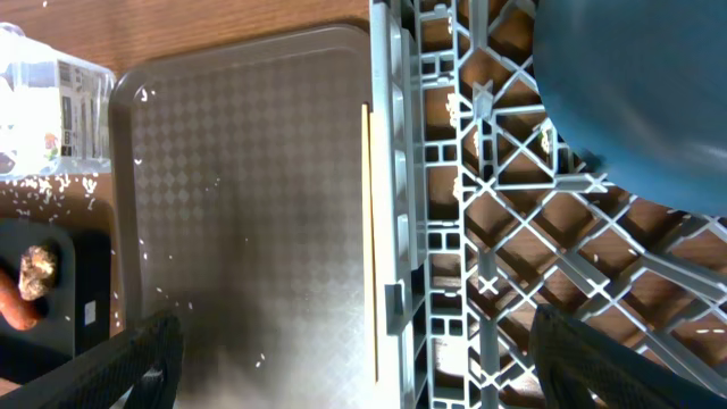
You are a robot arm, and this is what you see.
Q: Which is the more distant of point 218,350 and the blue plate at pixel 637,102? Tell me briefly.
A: That would be point 218,350.
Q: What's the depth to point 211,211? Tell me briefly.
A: Roughly 36.2cm.
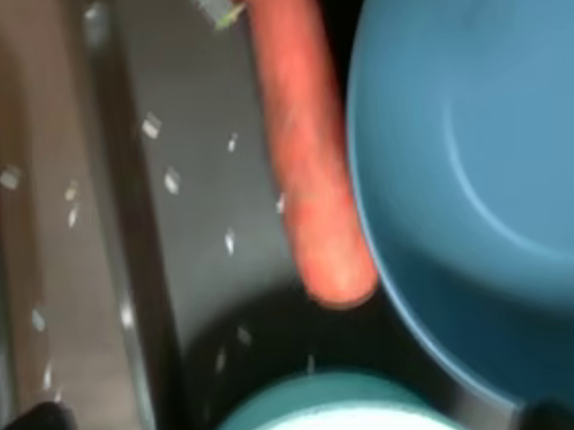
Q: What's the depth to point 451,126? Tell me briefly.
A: Roughly 21.9cm.
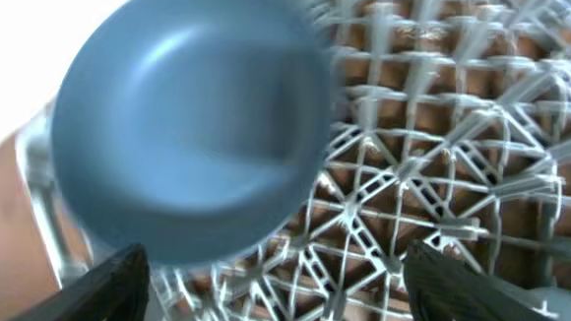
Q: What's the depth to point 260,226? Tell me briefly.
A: Roughly 20.6cm.
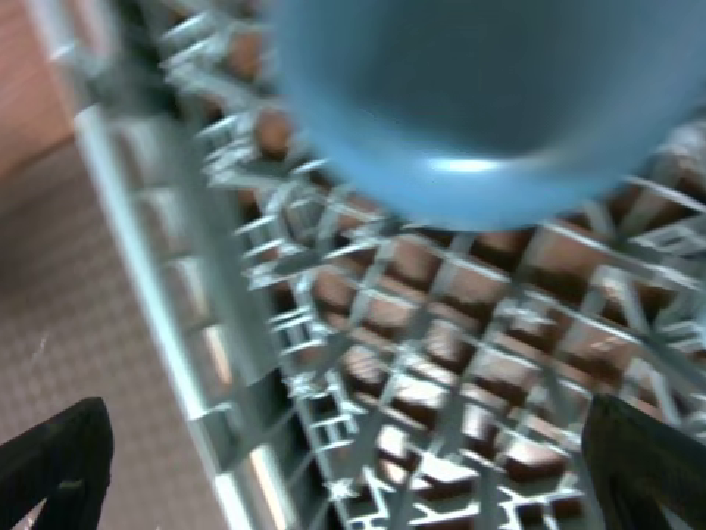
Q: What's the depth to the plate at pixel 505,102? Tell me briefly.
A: Roughly 17.5cm.
